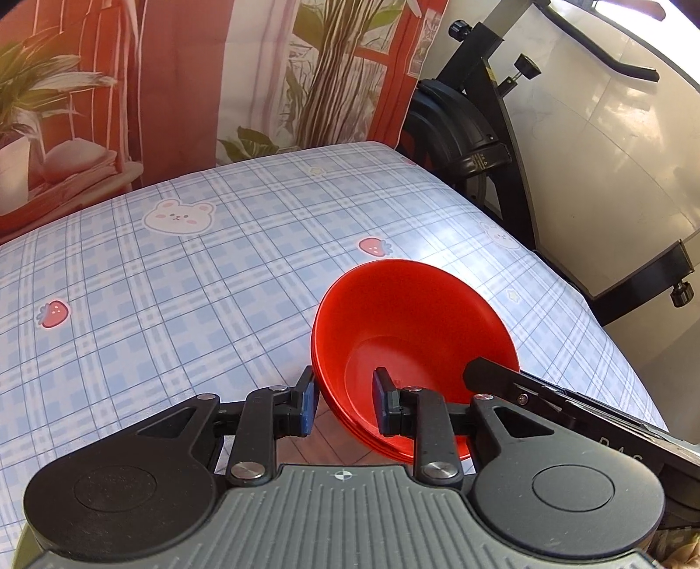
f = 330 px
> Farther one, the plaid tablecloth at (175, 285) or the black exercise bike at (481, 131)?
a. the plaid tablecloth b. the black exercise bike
b.
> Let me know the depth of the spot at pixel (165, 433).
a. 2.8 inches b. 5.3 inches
a.
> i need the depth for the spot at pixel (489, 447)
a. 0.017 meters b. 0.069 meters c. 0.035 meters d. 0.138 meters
b.
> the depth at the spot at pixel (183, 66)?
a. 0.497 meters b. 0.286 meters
b.
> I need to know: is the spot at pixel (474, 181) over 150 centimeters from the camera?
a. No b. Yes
a.
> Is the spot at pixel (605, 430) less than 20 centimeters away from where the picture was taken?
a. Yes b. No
a.
